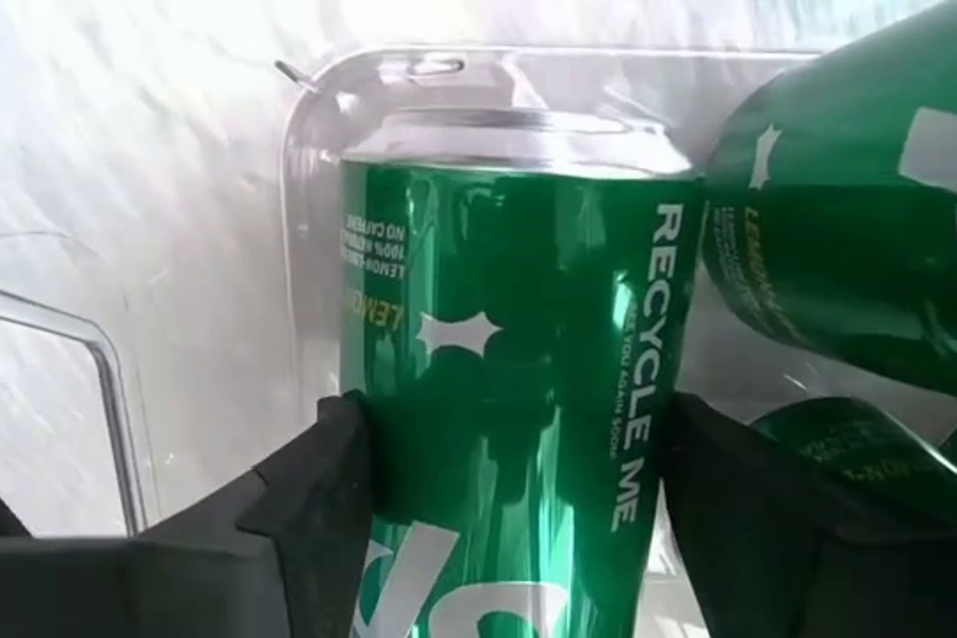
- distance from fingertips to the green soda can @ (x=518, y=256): 0.04 m.
